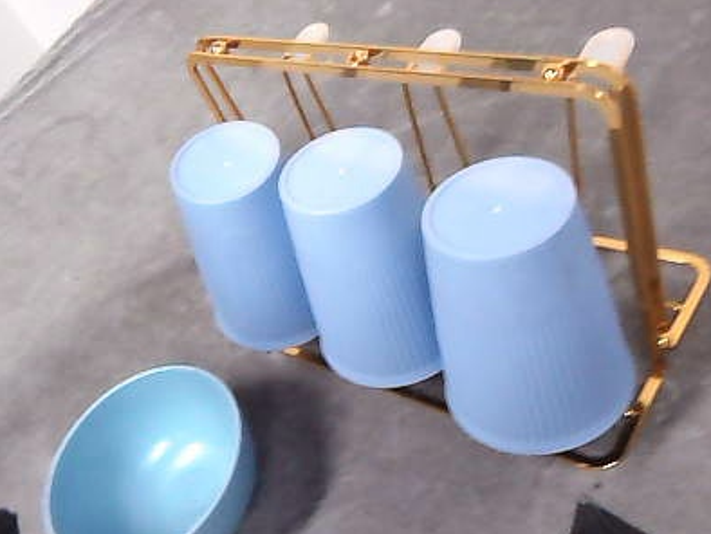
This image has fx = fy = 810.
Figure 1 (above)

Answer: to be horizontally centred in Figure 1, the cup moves left.
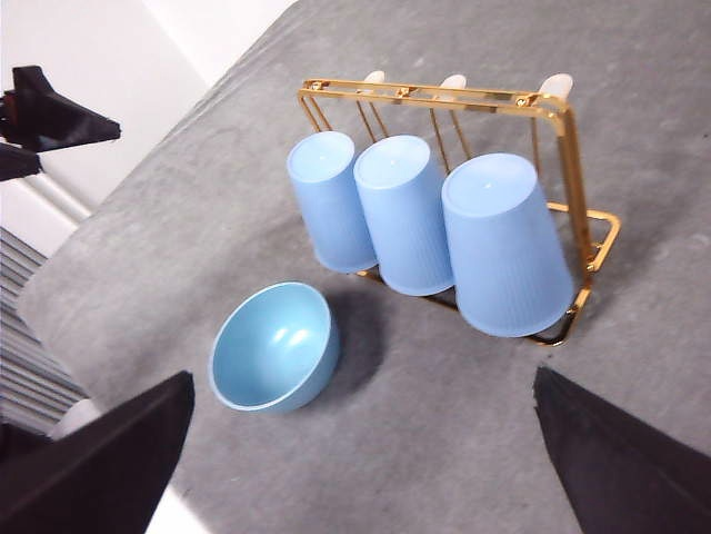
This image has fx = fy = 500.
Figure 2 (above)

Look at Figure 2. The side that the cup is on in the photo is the right.
